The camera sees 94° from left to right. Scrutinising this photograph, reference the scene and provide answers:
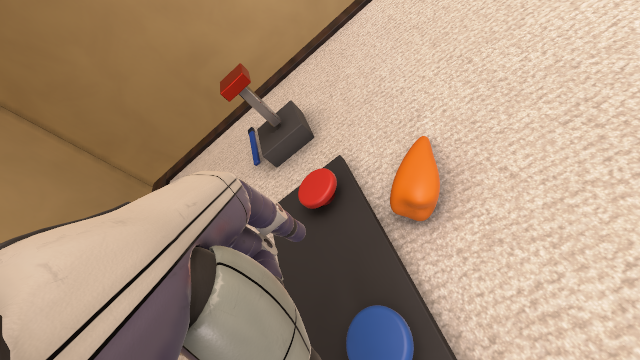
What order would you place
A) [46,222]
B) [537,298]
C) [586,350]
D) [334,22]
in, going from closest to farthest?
[586,350]
[537,298]
[334,22]
[46,222]

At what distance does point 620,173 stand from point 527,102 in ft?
0.337

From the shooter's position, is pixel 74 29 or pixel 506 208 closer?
pixel 506 208

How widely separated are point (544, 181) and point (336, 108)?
0.308m

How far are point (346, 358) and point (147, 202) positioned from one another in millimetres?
230

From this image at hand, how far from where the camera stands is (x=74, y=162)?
6.118 feet

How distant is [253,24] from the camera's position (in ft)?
5.833

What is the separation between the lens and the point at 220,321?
0.073m

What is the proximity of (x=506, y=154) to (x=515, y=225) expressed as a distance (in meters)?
0.071

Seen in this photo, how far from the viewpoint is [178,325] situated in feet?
0.208

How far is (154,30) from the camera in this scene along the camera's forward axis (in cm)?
166.7

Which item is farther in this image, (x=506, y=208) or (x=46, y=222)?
(x=46, y=222)

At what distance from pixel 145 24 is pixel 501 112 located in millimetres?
1933

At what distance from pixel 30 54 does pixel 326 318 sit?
218.8cm

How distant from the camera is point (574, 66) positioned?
0.279m

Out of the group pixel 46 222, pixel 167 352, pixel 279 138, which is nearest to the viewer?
pixel 167 352

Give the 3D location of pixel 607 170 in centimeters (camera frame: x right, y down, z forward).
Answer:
(21.5, -0.7, 22.1)

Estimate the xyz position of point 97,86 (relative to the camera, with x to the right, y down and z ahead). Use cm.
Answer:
(-132.5, -55.7, 176.7)

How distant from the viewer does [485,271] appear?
0.234m

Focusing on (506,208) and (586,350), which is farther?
(506,208)

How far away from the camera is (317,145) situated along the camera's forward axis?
457mm

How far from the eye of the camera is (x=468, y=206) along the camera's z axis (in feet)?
0.882

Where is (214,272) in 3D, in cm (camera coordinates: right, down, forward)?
(-2.8, 2.4, 7.8)
